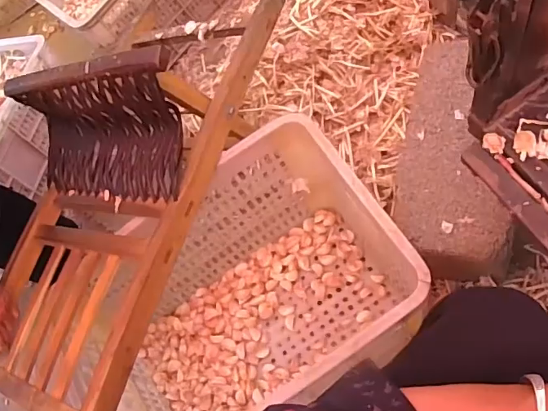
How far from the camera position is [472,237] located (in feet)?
2.07

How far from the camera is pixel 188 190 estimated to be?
2.143 ft

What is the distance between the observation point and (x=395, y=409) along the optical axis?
0.29 m

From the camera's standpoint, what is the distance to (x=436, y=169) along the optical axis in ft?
2.24

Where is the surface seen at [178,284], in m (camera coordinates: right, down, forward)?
(-0.164, 0.131, 0.845)

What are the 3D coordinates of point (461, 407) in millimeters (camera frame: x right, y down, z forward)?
(111, 121, 272)

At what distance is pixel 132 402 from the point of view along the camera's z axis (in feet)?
2.37

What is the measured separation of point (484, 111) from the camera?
42.7 centimetres

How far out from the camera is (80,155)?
73.2cm

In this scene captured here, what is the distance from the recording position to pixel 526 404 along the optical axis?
0.851ft

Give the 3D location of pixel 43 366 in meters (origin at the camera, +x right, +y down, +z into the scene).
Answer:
(-0.313, 0.200, 0.596)

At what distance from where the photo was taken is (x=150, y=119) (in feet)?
2.12
